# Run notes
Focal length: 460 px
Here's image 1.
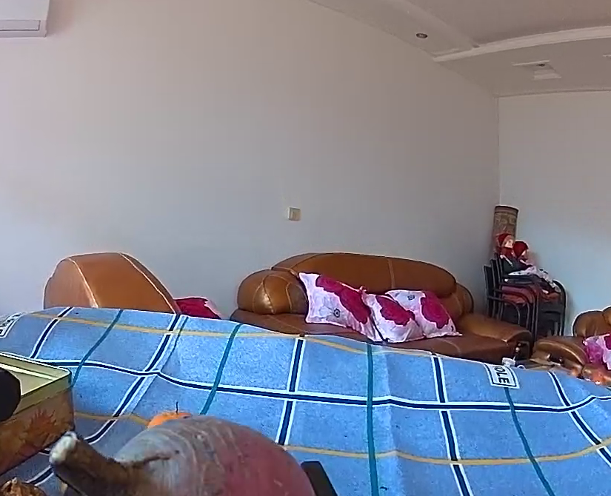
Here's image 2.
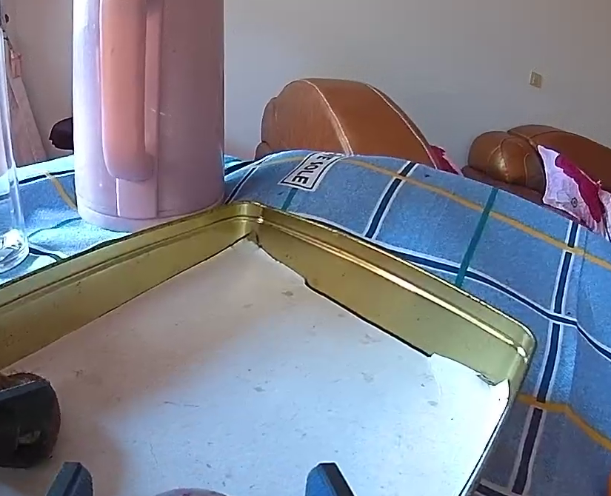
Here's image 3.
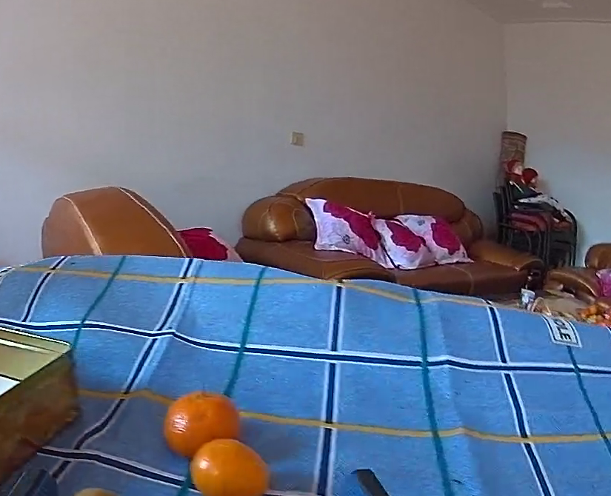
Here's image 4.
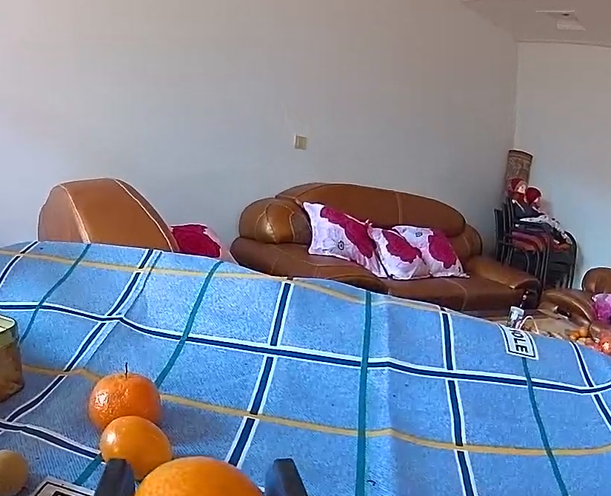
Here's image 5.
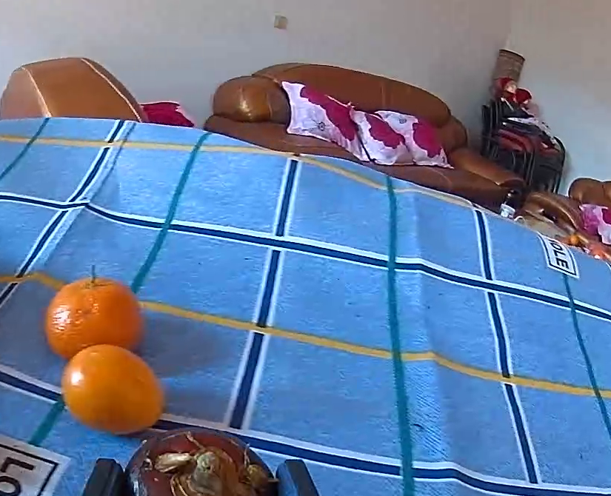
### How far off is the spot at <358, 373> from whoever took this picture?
Roughly 23 centimeters.

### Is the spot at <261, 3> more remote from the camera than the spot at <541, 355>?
Yes.

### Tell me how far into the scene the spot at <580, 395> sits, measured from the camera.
Roughly 25 centimeters.

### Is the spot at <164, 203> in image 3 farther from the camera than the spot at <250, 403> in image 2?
Yes.

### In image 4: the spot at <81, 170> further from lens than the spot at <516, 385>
Yes.

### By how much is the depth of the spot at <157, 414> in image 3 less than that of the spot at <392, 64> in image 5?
297 centimeters.

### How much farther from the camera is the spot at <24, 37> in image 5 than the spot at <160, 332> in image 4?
149 centimeters.

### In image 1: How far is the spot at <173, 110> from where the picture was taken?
Roughly 268 centimeters.

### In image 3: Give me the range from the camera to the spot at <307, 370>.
Roughly 36 centimeters.

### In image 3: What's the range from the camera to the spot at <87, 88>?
Roughly 223 centimeters.

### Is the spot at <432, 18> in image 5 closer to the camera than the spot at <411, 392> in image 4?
No.

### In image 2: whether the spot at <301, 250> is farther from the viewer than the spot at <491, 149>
No.

